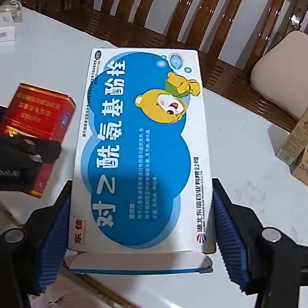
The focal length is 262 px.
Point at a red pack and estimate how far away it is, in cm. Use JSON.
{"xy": [40, 115], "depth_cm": 20.4}
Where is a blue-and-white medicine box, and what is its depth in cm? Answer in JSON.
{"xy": [140, 154], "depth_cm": 11.3}
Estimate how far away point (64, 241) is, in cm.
9.0
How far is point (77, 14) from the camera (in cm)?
149.8
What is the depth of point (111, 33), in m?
1.362
